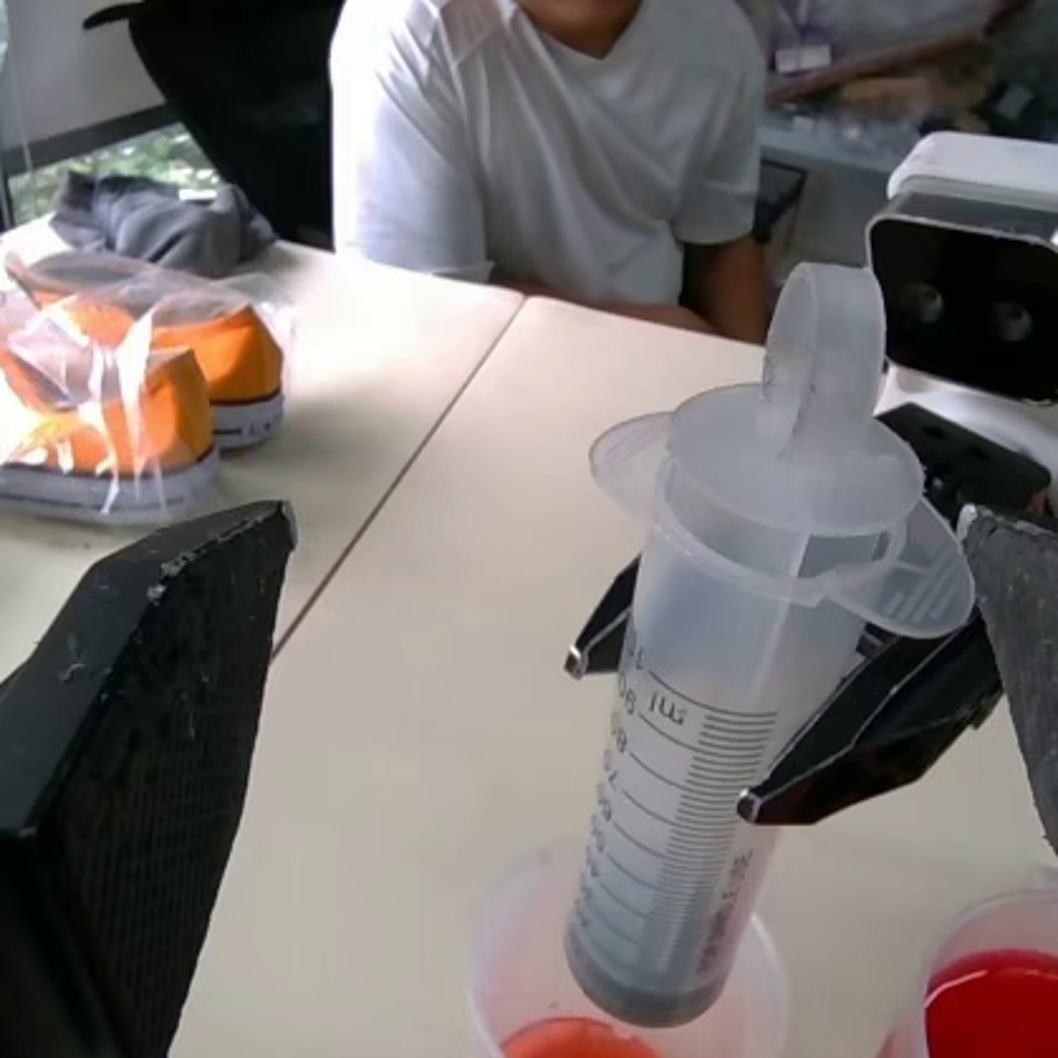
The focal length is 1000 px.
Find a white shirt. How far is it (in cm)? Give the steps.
Location: (559, 107)
Edges: (332, 71), (755, 145)
Size in the image = √((755 - 332)² + (145 - 71)²) = 429 px
Real size ≈ 39.5 cm
Distance from the camera = focal length · real size / size in the image = 1000 · 39.5 / 429 = 92.1 cm
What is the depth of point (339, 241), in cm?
91.0
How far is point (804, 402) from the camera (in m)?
0.145
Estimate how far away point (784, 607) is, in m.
0.147
